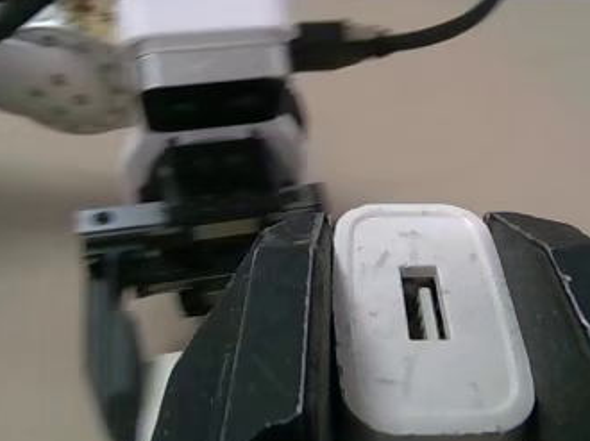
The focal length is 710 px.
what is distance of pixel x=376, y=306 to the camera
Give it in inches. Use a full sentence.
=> The distance from the camera to pixel x=376, y=306 is 3.3 in.
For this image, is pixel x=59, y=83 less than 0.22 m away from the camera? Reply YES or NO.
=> NO
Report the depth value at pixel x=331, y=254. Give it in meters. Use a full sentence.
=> The distance from the camera to pixel x=331, y=254 is 0.091 m.
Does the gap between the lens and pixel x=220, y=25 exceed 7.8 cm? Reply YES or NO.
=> YES
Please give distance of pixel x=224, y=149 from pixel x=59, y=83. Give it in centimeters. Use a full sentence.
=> The 3D distance between pixel x=224, y=149 and pixel x=59, y=83 comes to 9.7 cm.
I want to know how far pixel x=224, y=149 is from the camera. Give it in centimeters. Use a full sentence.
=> The depth of pixel x=224, y=149 is 22.8 cm.
